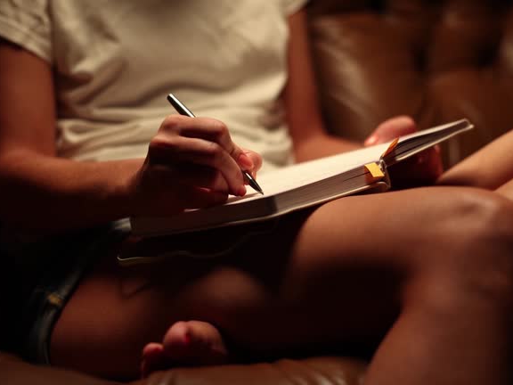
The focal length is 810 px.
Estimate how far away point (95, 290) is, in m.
0.677
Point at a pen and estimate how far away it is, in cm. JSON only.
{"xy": [191, 114], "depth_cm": 61.6}
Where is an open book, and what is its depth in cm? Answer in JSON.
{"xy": [304, 184], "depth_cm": 58.5}
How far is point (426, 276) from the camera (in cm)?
55.2
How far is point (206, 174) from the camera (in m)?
0.582
